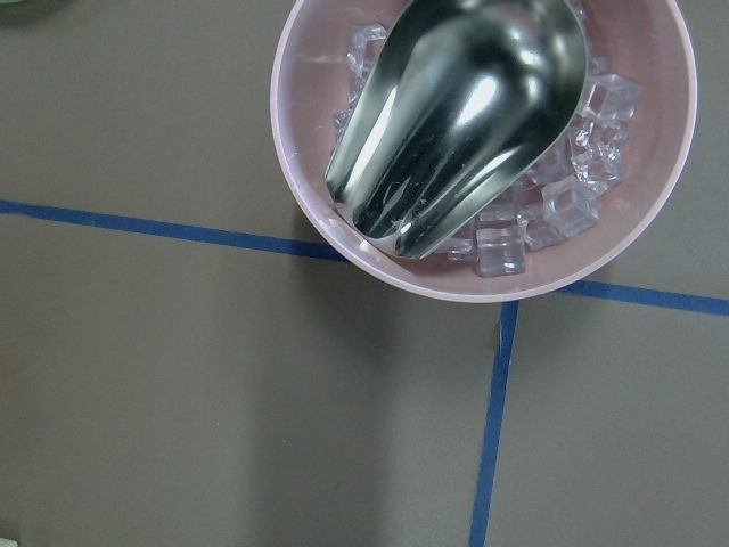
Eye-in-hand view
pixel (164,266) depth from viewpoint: 36 cm.
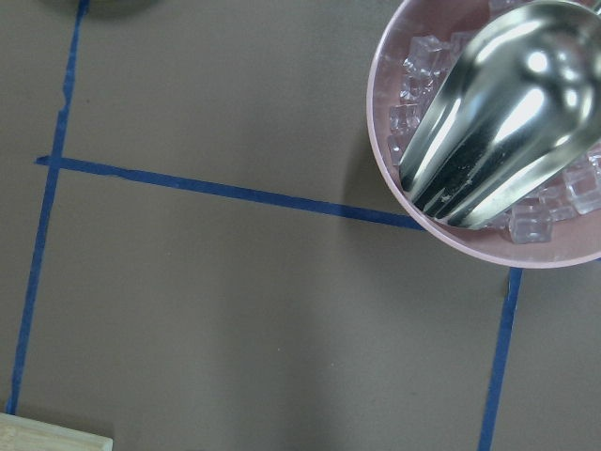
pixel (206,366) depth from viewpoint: 37 cm.
